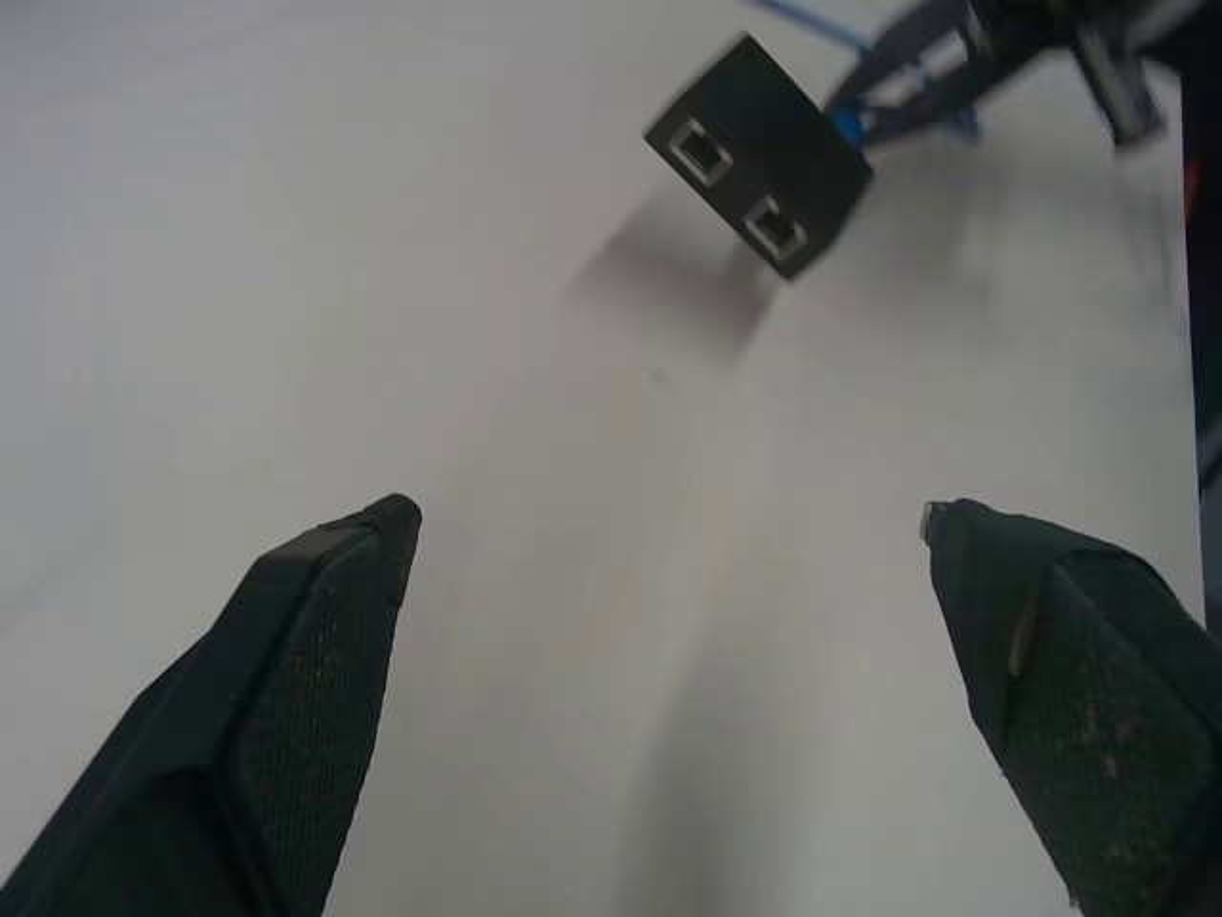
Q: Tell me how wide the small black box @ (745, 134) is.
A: Roughly 41 mm.
